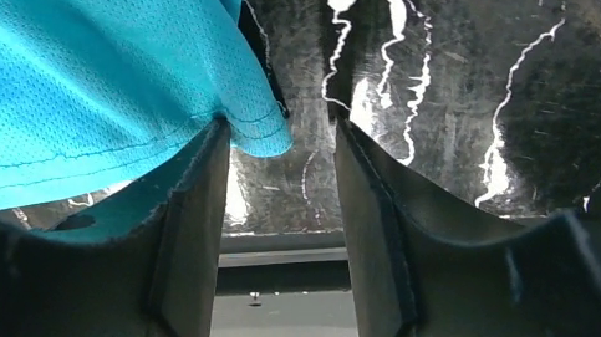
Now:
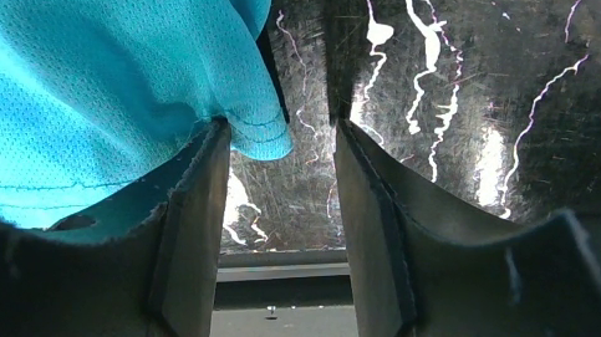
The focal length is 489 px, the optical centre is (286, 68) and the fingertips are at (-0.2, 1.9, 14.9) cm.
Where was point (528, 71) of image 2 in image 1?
[502, 38]
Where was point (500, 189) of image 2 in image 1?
[481, 167]
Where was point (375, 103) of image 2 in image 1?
[343, 75]
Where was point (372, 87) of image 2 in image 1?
[339, 58]
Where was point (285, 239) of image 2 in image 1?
[262, 222]
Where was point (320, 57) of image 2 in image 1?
[281, 27]
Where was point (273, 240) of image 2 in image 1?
[250, 224]
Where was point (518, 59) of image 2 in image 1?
[490, 25]
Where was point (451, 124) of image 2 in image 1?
[424, 97]
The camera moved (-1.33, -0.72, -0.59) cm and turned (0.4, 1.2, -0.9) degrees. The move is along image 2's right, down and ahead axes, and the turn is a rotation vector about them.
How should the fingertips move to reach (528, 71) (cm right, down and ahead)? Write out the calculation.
Match in image 1: (502, 38)
Lens distortion: small
With the camera's turn undone = (502, 38) rotated by (-0.4, -1.2, 0.9) degrees = (490, 45)
Parallax in x = 490 - 528 = -38 px
Pixels from centre = 490 - 286 = 204 px
Depth = (focal length * move right - pixels from centre * move ahead) / parallax = (489 * (-1.33) - 204 * (-0.59)) / (-38) = (-650.37 - (-120.36)) / (-38) = -530.01 / (-38) = 13.9 cm
Right of the camera = (x - centre x) * depth / focal length = (528 - 286) * 13.9 / 489 = 6.9 cm
Down from the camera = (y - centre y) * depth / focal length = (71 - 68) * 13.9 / 489 = 0.1 cm
Offset = (right, down, depth) - fingertips = (6.9, 0.1, 13.9) - (-0.2, 1.9, 14.9) = (7.1, -1.8, -1.0) cm
Would closing now pinch that exact spot? no
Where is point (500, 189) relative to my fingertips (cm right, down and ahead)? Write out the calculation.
Match in image 1: (481, 167)
Lens distortion: small
With the camera's turn undone = (481, 167) rotated by (-0.4, -1.2, 0.9) degrees = (468, 173)
Parallax in x = 468 - 500 = -32 px
Pixels from centre = 468 - 286 = 182 px
Depth = (focal length * move right - pixels from centre * move ahead) / parallax = (489 * (-1.33) - 182 * (-0.59)) / (-32) = (-650.37 - (-107.38)) / (-32) = -542.99 / (-32) = 17.0 cm
Right of the camera = (x - centre x) * depth / focal length = (500 - 286) * 17.0 / 489 = 7.4 cm
Down from the camera = (y - centre y) * depth / focal length = (189 - 68) * 17.0 / 489 = 4.2 cm
Offset = (right, down, depth) - fingertips = (7.4, 4.2, 17.0) - (-0.2, 1.9, 14.9) = (7.6, 2.3, 2.1) cm
Would closing now pinch that exact spot? no
